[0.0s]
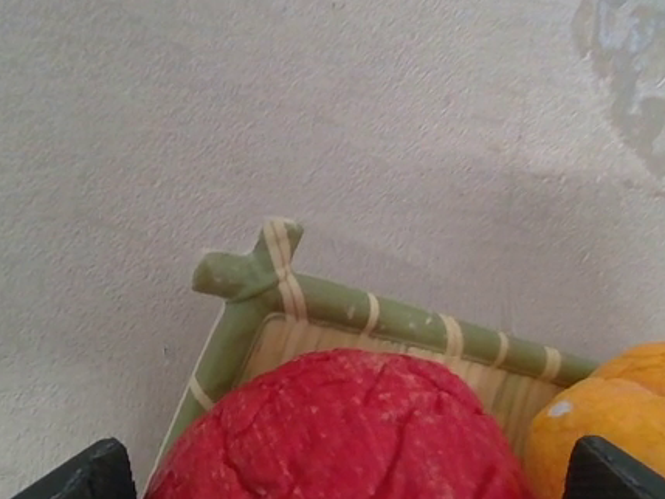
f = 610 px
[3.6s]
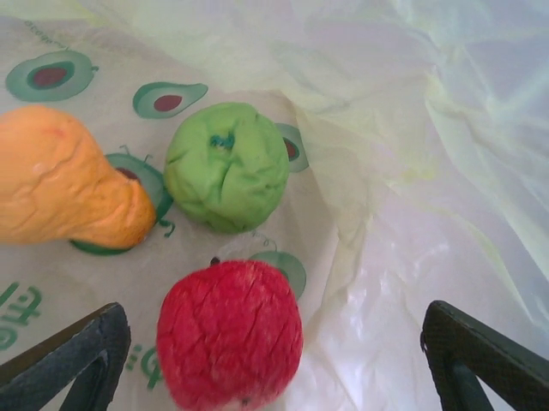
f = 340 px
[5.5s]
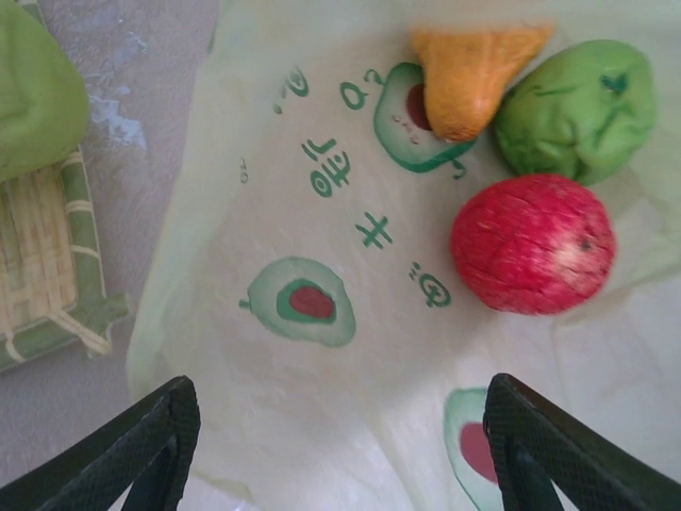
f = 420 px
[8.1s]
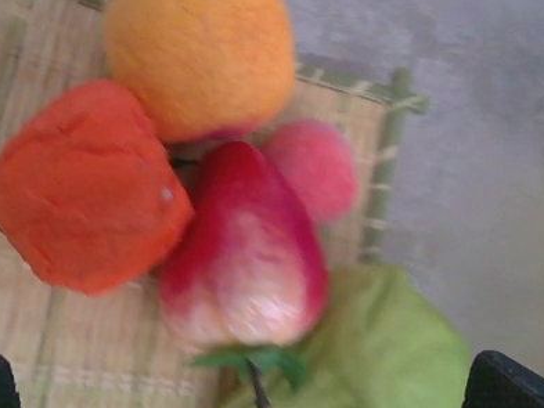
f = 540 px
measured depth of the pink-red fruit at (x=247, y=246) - 16.0 centimetres.
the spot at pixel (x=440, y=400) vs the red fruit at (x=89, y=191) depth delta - 3.4 centimetres.
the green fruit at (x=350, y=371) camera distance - 17.1 centimetres.
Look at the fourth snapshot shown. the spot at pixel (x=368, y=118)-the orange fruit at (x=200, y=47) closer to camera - The orange fruit at (x=200, y=47).
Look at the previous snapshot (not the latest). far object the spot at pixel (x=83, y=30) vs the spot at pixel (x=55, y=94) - The spot at pixel (x=83, y=30).
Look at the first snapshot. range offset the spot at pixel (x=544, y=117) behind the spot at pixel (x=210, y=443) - 8.5 centimetres.
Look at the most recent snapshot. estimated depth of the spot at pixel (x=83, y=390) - 18.2 centimetres.
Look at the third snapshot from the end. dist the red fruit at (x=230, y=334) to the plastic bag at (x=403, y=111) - 26.4 centimetres.
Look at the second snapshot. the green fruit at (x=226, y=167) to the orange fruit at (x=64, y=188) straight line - 7.0 centimetres.
